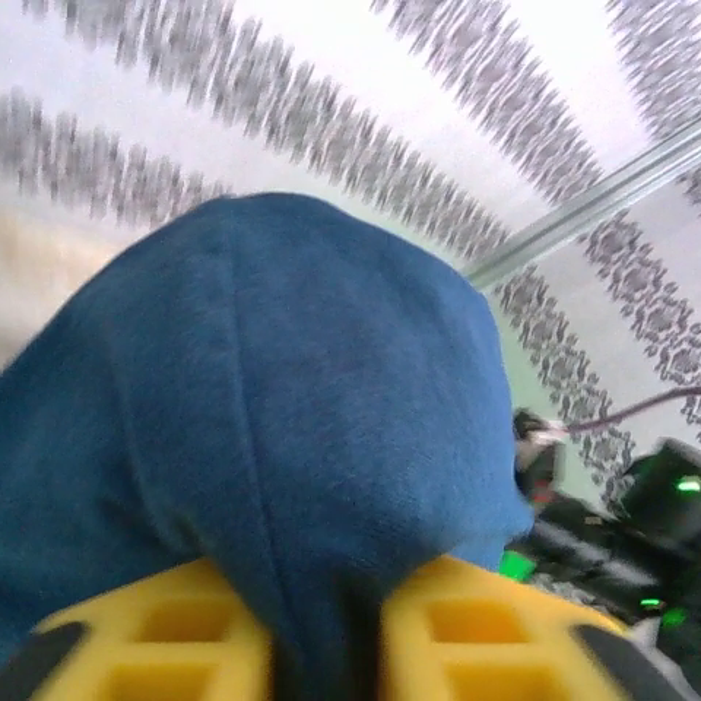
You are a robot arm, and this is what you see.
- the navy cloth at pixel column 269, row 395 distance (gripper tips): 3cm
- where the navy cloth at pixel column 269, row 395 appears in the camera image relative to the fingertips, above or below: above
